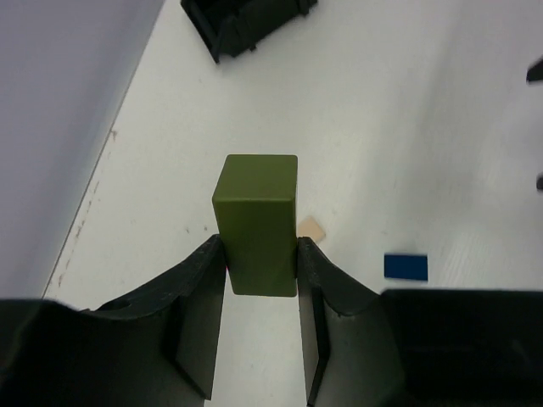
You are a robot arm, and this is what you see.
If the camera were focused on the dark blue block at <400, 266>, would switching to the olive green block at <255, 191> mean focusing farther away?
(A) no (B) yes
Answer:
A
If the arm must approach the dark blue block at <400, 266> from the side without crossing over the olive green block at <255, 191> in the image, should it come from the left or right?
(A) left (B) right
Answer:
B
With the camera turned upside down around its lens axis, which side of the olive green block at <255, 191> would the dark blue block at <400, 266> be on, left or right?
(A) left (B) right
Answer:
A
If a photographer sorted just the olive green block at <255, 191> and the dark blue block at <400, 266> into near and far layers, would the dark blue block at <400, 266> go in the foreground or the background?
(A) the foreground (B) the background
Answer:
B
